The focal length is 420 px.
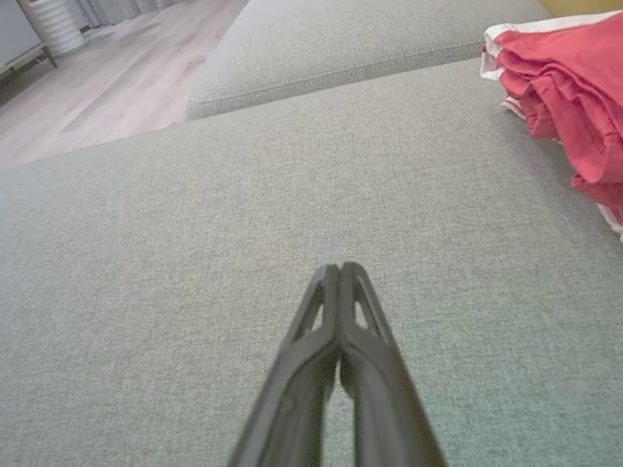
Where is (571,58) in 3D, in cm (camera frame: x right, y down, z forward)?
(12.3, -8.3, 19.0)

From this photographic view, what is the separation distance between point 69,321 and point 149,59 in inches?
94.51

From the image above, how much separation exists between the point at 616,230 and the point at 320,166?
0.18m

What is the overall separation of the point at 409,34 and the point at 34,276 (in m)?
0.51

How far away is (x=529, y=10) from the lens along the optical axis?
548mm

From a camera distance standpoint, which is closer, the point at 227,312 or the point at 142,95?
the point at 227,312

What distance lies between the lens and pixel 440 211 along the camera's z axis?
228 millimetres

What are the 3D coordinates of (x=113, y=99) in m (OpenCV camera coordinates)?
(-0.879, -0.595, 1.908)

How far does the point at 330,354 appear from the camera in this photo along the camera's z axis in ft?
0.25

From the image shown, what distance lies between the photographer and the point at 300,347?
0.08 metres

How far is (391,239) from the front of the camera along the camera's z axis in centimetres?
22.2

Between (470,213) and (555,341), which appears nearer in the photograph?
(555,341)

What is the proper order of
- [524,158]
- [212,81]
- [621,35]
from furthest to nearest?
[212,81], [524,158], [621,35]

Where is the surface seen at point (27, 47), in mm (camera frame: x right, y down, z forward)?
(-1696, -1115, 2562)

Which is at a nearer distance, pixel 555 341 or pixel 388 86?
pixel 555 341

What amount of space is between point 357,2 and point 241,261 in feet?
1.93

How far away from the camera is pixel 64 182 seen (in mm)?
392

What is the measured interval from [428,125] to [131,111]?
168.0 centimetres

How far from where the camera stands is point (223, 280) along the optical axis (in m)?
0.23

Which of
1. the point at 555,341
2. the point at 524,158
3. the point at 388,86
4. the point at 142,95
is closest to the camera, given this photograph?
the point at 555,341

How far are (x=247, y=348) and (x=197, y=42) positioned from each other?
96.02 inches

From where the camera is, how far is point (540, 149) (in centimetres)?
24.8

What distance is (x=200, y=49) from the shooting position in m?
2.17
